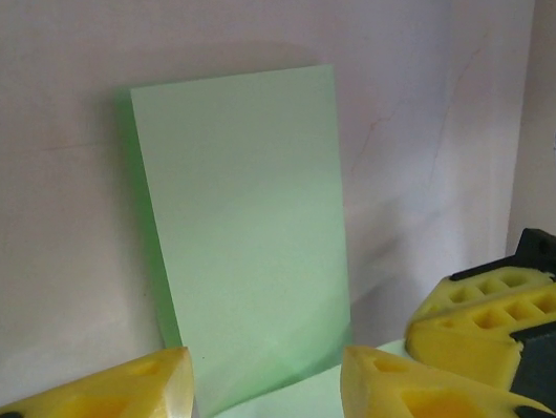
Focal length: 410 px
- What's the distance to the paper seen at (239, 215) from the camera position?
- Depth: 5.8in.
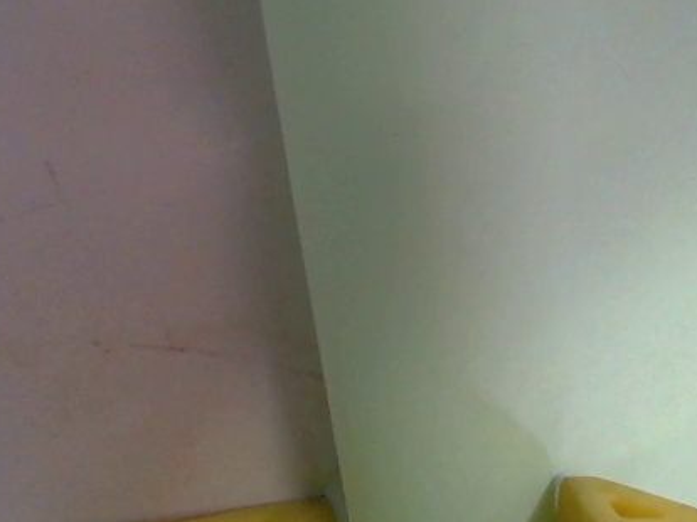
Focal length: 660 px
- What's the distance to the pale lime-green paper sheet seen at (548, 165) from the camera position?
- Depth: 3.2in.
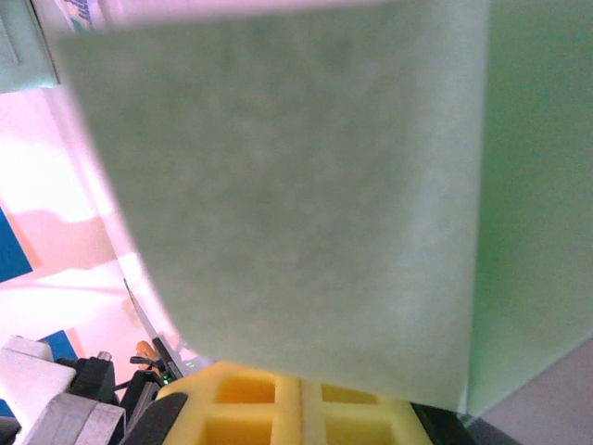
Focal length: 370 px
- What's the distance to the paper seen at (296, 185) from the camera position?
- Depth: 2.1in.
